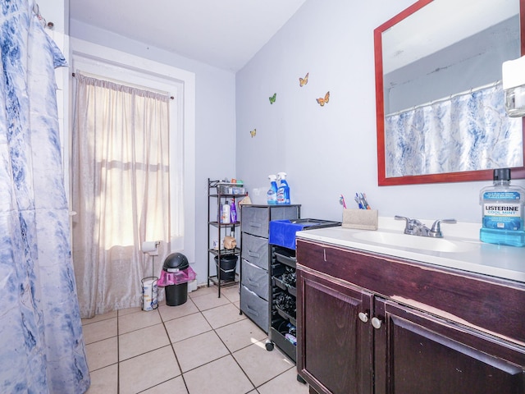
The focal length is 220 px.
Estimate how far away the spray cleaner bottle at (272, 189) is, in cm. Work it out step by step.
Opposite edges: (273, 174), (271, 204)
Actual size ≈ 27.6 cm
Size in pixels = √((273 - 271)² + (204 - 174)²) = 30 px
Distance from the camera = focal length · actual size / size in pixels = 220 · 27.6 / 30 = 202.4 cm
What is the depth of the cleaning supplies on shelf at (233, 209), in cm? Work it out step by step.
Opposite edges: (233, 198), (233, 223)
Actual size ≈ 28.1 cm
Size in pixels = 223 - 198 = 25 px
Distance from the camera = focal length · actual size / size in pixels = 220 · 28.1 / 25 = 247.3 cm
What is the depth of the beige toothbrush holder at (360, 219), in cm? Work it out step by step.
Opposite edges: (342, 218), (378, 220)
Actual size ≈ 20.3 cm
Size in pixels = √((378 - 342)² + (220 - 218)²) = 36 px
Distance from the camera = focal length · actual size / size in pixels = 220 · 20.3 / 36 = 124.1 cm
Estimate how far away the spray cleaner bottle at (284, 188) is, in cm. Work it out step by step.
Opposite edges: (283, 172), (283, 204)
Actual size ≈ 27.8 cm
Size in pixels = 204 - 172 = 32 px
Distance from the camera = focal length · actual size / size in pixels = 220 · 27.8 / 32 = 191.1 cm
